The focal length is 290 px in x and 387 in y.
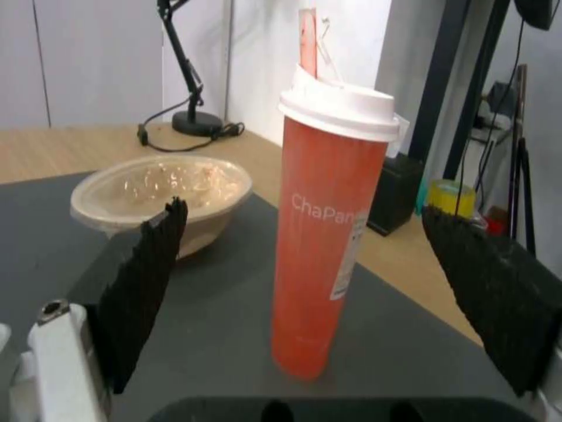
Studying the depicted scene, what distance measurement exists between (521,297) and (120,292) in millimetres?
111

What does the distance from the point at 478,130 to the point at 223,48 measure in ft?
4.32

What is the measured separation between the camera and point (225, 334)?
10.51 inches

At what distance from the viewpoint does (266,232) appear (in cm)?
40.4

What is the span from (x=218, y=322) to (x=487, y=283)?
9.29 inches

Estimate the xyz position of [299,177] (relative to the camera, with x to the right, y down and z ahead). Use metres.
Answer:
(0.011, -0.015, 0.178)

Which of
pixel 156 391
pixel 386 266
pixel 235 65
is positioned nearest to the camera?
pixel 156 391

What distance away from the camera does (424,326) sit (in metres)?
0.32

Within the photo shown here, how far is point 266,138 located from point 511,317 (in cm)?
81.7

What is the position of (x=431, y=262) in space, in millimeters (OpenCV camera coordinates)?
(233, 62, 443)

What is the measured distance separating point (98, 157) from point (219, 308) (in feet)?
1.44

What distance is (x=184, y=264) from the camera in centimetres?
32.8

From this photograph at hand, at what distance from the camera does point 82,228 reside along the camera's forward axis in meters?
0.34

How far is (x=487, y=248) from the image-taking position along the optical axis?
0.290 feet

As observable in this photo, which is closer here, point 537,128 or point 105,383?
point 105,383

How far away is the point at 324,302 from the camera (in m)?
0.22

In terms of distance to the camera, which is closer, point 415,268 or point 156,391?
point 156,391

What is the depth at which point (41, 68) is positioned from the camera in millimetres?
933

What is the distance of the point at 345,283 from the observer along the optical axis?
22.6 centimetres

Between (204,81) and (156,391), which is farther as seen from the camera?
(204,81)

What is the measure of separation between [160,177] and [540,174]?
258.6 cm

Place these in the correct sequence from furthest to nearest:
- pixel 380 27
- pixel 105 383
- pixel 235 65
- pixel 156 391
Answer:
pixel 235 65, pixel 380 27, pixel 156 391, pixel 105 383

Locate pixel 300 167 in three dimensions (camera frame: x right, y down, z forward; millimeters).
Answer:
(11, -19, 177)
